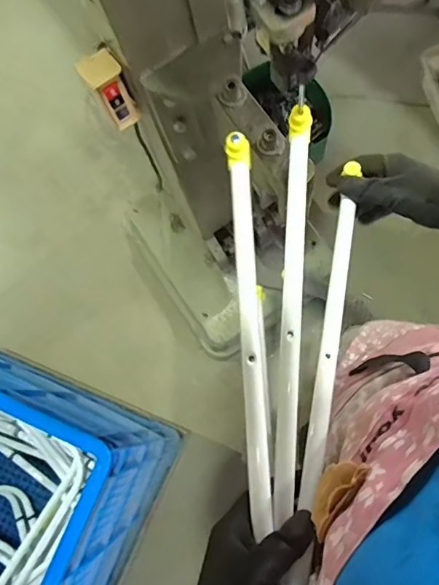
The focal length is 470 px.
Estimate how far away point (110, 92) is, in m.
0.649
